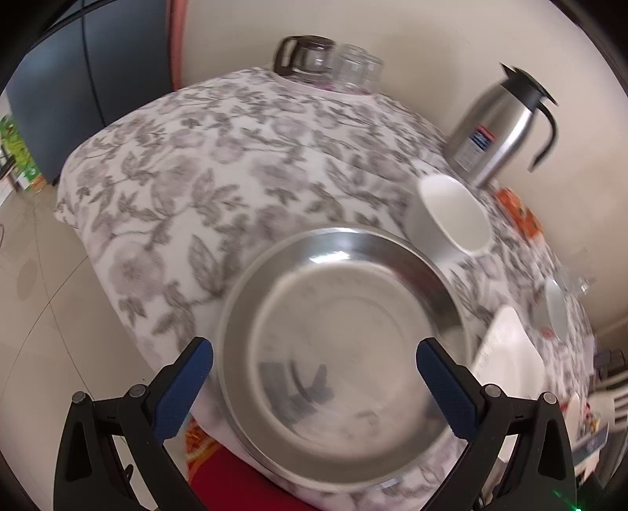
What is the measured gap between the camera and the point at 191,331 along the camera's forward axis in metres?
0.183

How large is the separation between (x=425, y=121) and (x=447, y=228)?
360 mm

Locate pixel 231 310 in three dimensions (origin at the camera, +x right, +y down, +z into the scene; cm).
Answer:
(-6.0, 2.9, 16.9)

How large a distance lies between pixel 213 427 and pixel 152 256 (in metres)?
0.168

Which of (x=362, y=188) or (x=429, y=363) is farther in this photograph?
(x=362, y=188)

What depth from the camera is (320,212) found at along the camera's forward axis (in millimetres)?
263

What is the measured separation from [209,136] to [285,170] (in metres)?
0.134

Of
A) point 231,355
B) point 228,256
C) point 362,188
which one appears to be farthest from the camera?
point 362,188

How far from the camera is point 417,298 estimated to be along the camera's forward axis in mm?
244

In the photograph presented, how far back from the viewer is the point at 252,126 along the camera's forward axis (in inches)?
12.17

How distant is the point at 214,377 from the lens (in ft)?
0.565

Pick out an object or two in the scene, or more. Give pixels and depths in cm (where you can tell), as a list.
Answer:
- floral tablecloth (196, 177): 25.0 cm
- steel thermos jug (499, 126)
- square white plate (510, 358): 23.2 cm
- plain white bowl (451, 220): 29.3 cm
- large steel dish (345, 354): 20.4 cm

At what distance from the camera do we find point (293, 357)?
19.4 cm

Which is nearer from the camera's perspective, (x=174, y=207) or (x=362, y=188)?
(x=174, y=207)

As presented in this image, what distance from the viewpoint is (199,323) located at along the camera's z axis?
18.8cm

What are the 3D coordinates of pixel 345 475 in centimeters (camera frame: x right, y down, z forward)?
(2.5, 16.1, 13.7)

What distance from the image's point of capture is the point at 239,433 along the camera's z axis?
136 millimetres

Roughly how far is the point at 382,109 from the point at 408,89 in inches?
5.86
